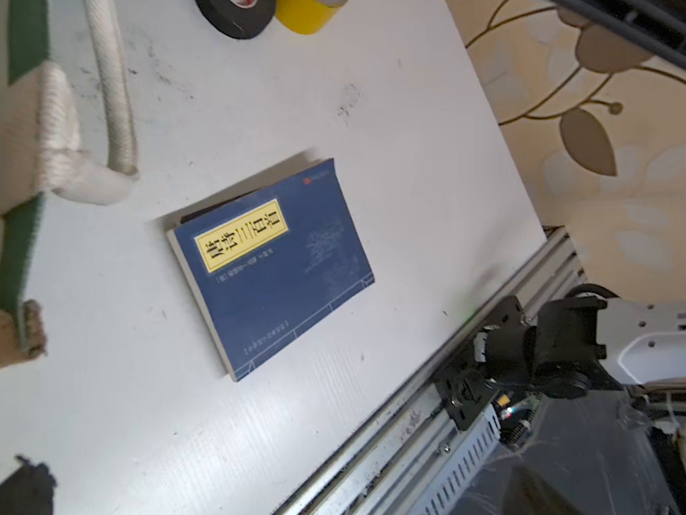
Q1. the camera and point (324, 138) more than 400 mm apart?
1: Yes 2: No
A1. 1

Q2. the camera and point (355, 463) more than 200 mm apart?
1: Yes 2: No
A2. 1

Q3. the camera and point (372, 430) more than 200 mm apart?
1: Yes 2: No
A3. 1

